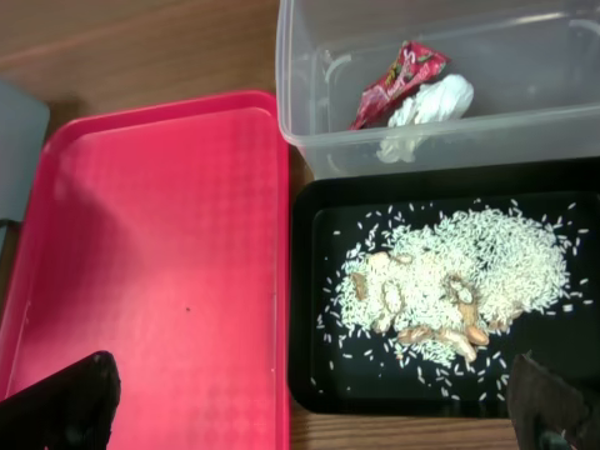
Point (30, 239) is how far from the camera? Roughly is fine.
about 0.45 meters

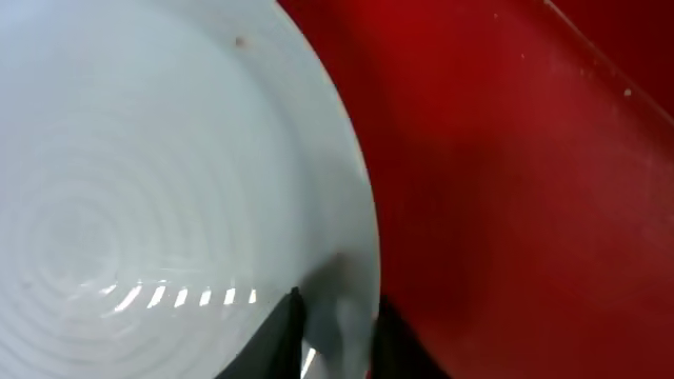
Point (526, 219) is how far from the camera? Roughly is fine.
about 0.09 meters

